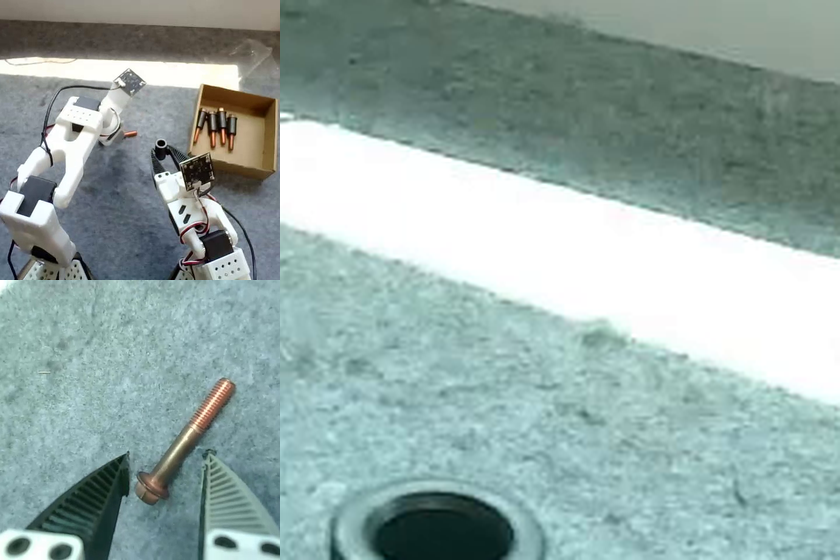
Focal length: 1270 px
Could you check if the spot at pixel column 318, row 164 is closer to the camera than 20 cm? Nope
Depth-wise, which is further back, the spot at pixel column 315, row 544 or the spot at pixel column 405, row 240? The spot at pixel column 405, row 240.
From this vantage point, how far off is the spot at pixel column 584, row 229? 38.2 cm from the camera.
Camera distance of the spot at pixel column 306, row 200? It's 38.3 cm away.
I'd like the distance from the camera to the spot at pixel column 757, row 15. 47.4 cm or so.
